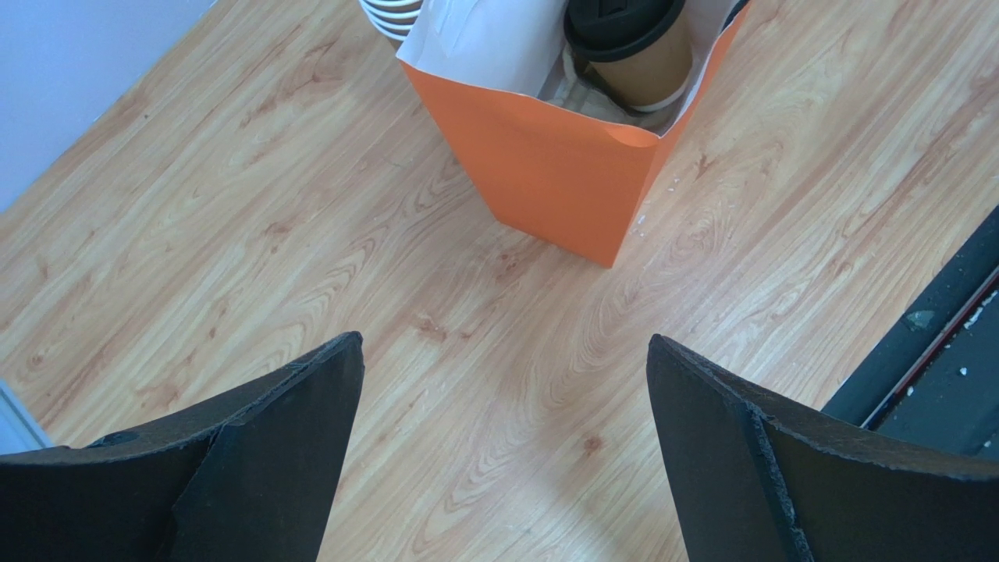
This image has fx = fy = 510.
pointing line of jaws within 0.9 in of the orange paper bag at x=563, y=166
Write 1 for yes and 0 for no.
0
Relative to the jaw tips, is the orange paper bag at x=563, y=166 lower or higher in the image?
higher
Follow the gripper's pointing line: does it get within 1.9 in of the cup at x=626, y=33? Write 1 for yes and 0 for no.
0
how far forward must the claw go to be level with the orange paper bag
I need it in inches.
about 5.5 in
